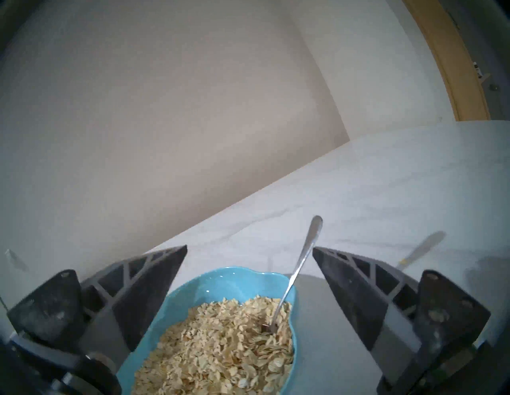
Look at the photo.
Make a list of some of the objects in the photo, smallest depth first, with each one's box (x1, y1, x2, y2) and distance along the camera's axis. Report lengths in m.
1. rolled oats: [131, 296, 294, 395], 0.171 m
2. blue bowl: [117, 267, 298, 395], 0.249 m

